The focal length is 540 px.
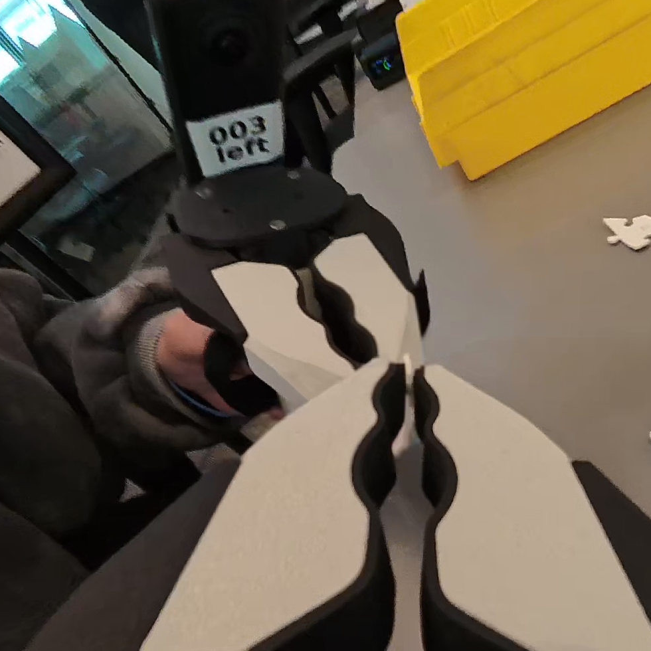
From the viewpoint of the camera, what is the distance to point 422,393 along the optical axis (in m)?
0.114

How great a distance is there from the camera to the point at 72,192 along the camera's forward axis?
4237mm

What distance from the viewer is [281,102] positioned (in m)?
0.243

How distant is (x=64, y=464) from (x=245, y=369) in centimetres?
20.6

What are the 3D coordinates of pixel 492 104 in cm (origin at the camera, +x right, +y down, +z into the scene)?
(14.1, -17.1, 44.9)

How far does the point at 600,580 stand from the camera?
0.207 ft

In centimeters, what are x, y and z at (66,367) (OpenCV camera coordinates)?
(-17.4, 3.6, 40.7)

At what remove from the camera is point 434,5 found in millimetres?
596

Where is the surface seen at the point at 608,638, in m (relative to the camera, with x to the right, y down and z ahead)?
(0.035, 0.038, 0.055)

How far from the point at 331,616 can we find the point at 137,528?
379mm

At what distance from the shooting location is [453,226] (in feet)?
1.494

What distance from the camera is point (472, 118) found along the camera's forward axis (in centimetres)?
45.6

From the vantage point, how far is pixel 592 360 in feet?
0.894

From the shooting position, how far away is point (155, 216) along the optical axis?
413.4 cm
